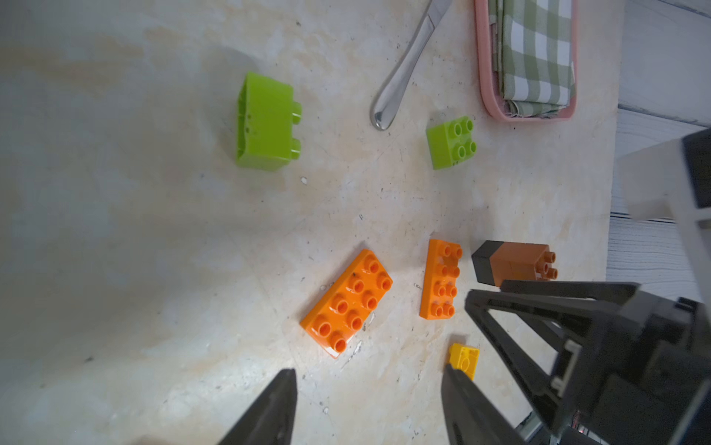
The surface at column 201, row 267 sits 4.8 in from the camera.
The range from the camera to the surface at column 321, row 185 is 6.1 in.
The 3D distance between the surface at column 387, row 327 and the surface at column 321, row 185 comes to 4.4 in.
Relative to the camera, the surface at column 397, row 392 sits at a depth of 8.0 in.
